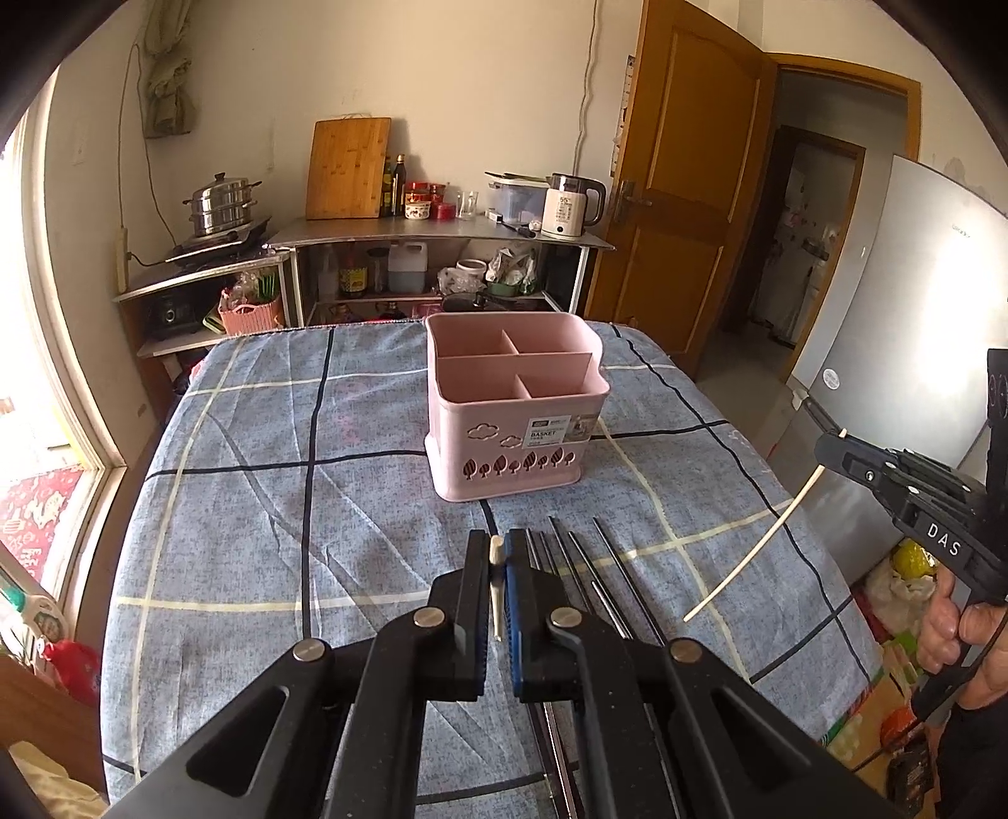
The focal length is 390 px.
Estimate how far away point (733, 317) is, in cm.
276.4
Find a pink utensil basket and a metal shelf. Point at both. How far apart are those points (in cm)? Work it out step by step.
Pink utensil basket: pixel (514, 410), depth ≈ 30.3 cm
Metal shelf: pixel (440, 229), depth ≈ 117.9 cm
Difference in the image plane ≈ 73.4 cm
Depth difference = 117.9 - 30.3 = 87.6 cm
Total distance = √(difference in the image plane² + depth difference²) = √(73.4² + 87.6²) = 114.3 cm
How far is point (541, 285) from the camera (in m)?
1.647
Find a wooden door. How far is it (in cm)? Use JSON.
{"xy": [686, 188], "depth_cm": 122.1}
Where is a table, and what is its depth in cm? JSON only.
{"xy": [283, 504], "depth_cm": 31.6}
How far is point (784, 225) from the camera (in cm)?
229.9
